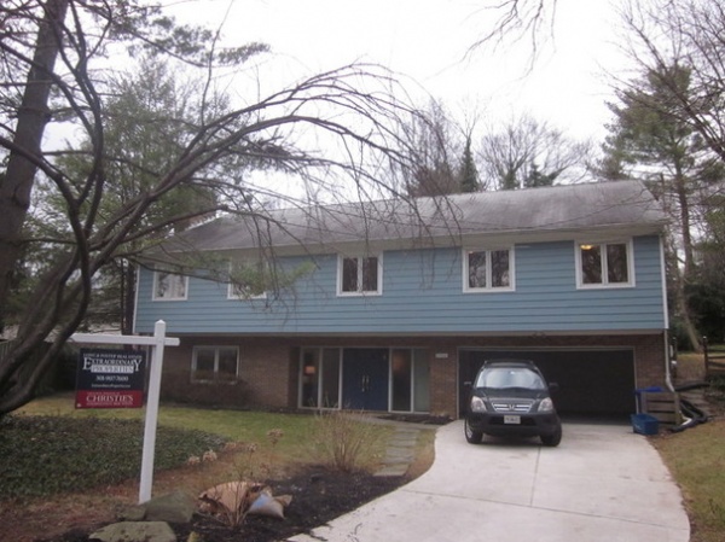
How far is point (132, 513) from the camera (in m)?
5.910
